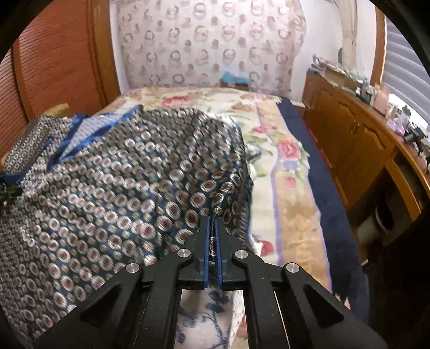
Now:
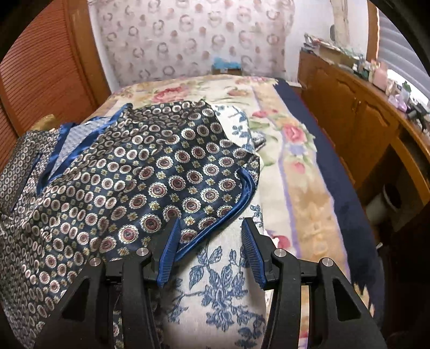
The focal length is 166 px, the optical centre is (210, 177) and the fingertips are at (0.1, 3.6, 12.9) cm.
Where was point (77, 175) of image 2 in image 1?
[89, 157]
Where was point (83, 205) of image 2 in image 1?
[93, 182]
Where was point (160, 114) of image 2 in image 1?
[167, 117]
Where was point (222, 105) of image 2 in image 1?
[220, 115]
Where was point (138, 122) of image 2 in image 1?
[147, 121]
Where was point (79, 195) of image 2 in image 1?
[89, 173]
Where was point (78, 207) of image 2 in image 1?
[87, 183]
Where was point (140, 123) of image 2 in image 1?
[149, 123]
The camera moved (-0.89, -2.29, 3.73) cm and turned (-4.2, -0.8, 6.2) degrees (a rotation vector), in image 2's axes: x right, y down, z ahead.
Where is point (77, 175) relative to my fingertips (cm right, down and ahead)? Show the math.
Same point in image 1: (89, 157)
Lens distortion: too large to triangulate
Depth ≈ 17.6 cm
Right of the camera ≈ -18.5 cm
Down from the camera ≈ -0.4 cm
From the fingertips = (right, down, depth) - fingertips = (-18.5, -0.4, 17.6) - (0.1, 3.6, 12.9) = (-18.6, -4.0, 4.7) cm
Between the fingers? no
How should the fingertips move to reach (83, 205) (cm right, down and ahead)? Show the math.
Same point in image 1: (93, 182)
Lens distortion: too large to triangulate
Depth ≈ 15.0 cm
Right of the camera ≈ -14.8 cm
Down from the camera ≈ 3.2 cm
From the fingertips = (right, down, depth) - fingertips = (-14.8, 3.2, 15.0) - (0.1, 3.6, 12.9) = (-14.9, -0.4, 2.1) cm
Between the fingers? no
